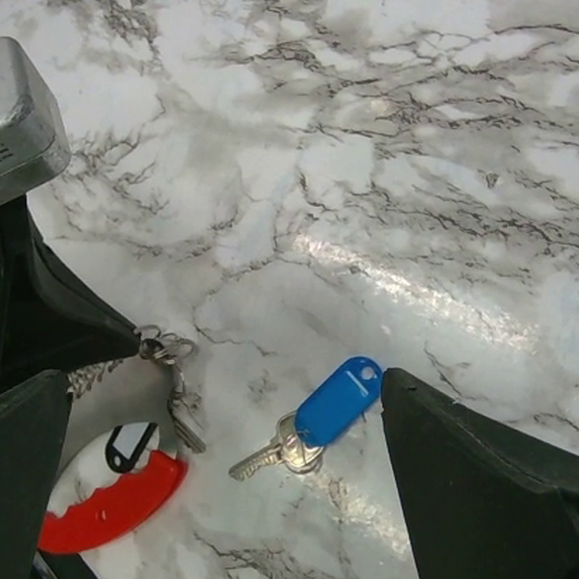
If I push the red clip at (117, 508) from its right side, will it move toward the centre or away from the centre of the photo? Answer: Away from the centre
Spin the picture a full turn in its own plane. Which side of the blue plastic tag at (350, 388) is the red clip on then, right or left? Answer: Left
